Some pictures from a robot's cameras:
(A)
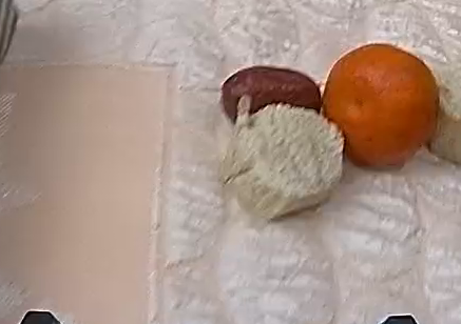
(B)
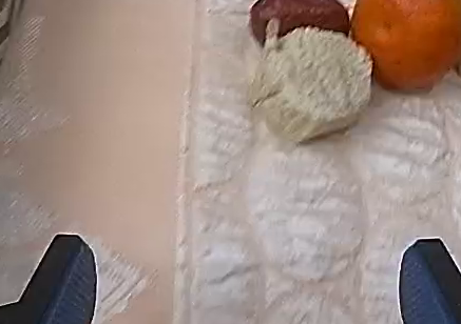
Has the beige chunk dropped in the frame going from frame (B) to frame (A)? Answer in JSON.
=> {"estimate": "yes"}
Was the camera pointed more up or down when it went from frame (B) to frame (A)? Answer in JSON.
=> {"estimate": "up"}
